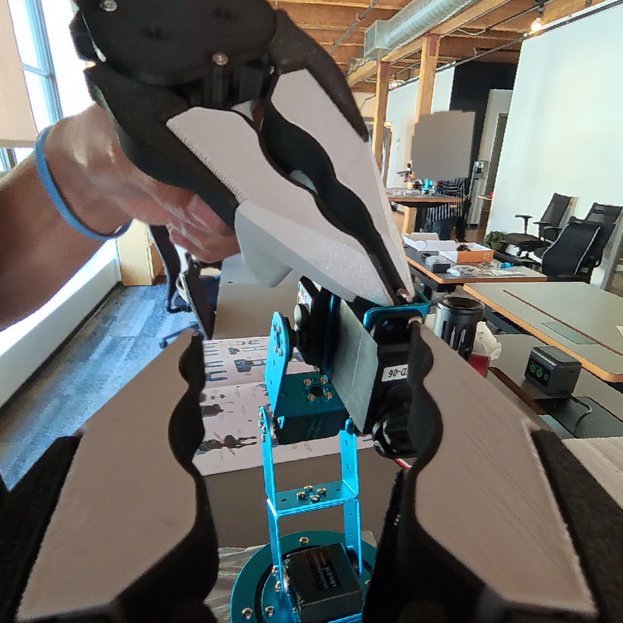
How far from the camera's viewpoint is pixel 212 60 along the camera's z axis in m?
0.179

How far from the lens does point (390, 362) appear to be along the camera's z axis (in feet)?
0.517

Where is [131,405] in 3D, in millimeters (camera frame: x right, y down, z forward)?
(-39, 22, 95)

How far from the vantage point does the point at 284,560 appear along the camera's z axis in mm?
285

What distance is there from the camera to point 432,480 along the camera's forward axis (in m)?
0.075

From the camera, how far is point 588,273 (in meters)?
3.545

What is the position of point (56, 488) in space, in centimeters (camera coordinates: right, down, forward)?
(-4.4, 3.2, 7.4)

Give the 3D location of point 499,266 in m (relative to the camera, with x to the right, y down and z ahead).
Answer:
(1.371, -0.277, 3.337)

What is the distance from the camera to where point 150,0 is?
0.185m

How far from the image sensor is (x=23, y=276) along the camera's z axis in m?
0.330

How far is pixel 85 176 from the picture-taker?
0.261 meters

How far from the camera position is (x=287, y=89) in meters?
0.187
